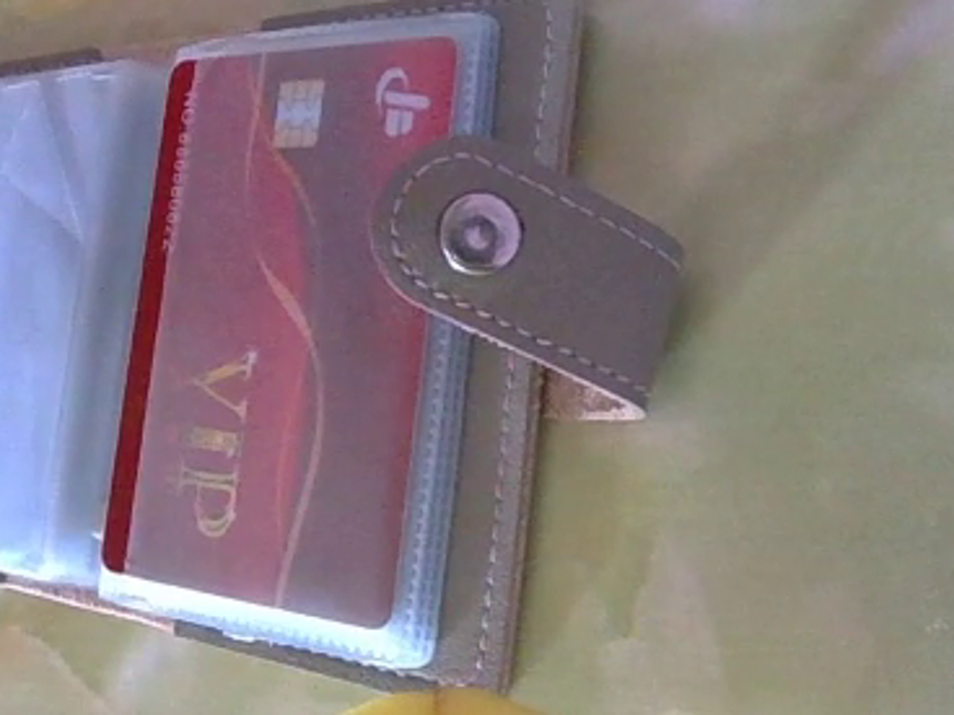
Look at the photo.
### Compute the real length of the red credit card at (276,358). Round it.
around 9 centimetres

